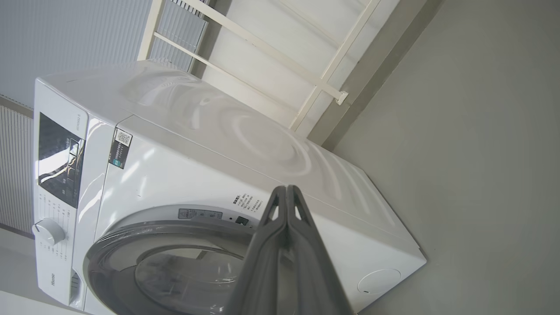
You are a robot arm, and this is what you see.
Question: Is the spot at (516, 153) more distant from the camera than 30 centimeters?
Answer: yes

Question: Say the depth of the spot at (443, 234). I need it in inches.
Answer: 20.2 inches

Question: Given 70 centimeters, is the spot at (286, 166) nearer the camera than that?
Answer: yes

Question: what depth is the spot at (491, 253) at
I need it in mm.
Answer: 413 millimeters

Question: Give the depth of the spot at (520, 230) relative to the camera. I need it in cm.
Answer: 38.7 centimeters

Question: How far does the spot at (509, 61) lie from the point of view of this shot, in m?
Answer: 0.528 meters

